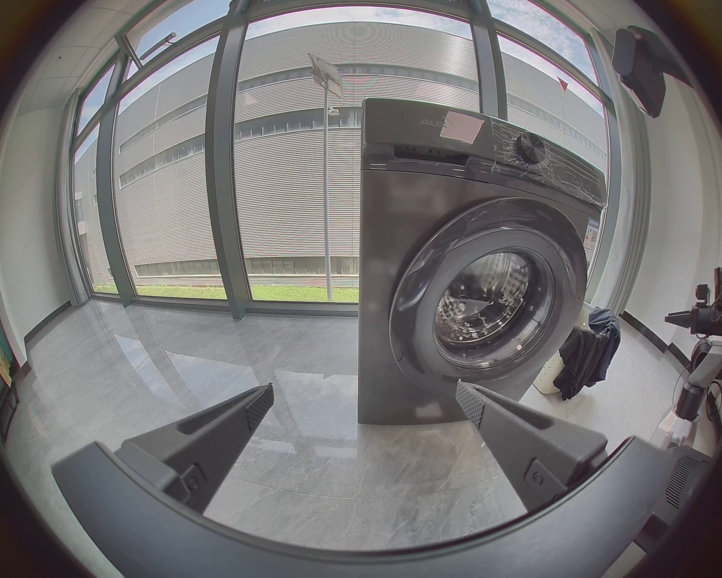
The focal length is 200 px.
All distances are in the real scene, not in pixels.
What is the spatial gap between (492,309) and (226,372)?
1.051 metres

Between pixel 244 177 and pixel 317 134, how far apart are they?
1.584 feet

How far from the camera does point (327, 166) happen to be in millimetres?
912

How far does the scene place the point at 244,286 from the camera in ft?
3.878

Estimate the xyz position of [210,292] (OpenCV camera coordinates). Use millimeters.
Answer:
(-1123, 28, 1243)

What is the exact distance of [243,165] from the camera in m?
0.900

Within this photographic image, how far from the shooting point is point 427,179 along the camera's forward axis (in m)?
0.274

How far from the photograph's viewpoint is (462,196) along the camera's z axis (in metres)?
0.280

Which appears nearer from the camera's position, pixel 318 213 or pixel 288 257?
pixel 318 213

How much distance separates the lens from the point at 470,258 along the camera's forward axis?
1.013 feet

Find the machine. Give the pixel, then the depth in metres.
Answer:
(466, 263), 0.314 metres

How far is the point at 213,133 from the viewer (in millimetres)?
687

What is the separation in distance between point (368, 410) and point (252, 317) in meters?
0.987

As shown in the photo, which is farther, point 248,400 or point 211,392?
point 211,392

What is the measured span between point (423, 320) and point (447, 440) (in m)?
0.499

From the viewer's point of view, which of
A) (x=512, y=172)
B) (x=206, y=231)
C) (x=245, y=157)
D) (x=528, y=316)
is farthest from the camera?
(x=206, y=231)

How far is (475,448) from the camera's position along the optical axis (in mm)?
471

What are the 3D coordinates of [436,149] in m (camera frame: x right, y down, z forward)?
(0.115, -0.211, 0.246)
